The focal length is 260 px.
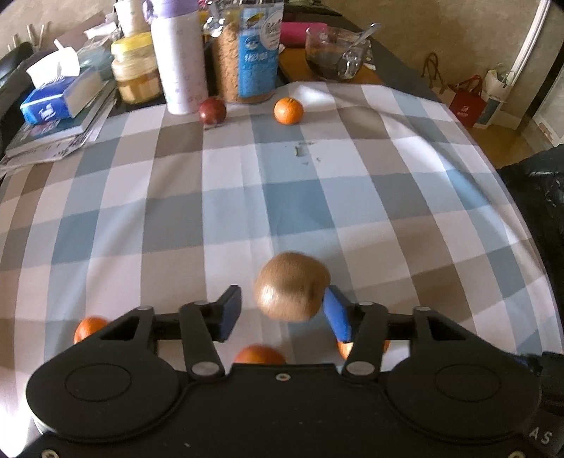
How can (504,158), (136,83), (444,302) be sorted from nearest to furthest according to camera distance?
(444,302), (136,83), (504,158)

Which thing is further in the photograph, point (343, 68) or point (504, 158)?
point (504, 158)

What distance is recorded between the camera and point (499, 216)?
28.0 cm

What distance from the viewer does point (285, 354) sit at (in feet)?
0.635

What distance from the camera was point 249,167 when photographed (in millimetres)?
288

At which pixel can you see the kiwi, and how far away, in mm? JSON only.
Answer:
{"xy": [292, 286], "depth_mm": 177}

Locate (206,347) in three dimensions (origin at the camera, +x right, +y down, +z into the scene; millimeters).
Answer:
(-23, 35, 69)

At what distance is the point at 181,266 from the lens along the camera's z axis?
22.4cm

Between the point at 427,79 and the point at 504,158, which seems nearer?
the point at 427,79

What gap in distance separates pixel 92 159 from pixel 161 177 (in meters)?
0.131

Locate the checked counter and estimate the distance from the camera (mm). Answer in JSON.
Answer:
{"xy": [317, 197], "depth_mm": 273}

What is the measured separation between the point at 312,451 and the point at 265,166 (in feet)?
0.914

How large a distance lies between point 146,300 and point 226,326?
0.138 metres

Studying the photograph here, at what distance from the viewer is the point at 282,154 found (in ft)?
0.986

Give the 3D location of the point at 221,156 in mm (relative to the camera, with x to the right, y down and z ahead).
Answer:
(-73, -86, 293)

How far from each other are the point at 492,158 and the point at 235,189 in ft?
7.147

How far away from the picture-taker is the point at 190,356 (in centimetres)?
6.4

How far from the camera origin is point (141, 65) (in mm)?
292

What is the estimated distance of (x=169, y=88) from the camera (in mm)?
296
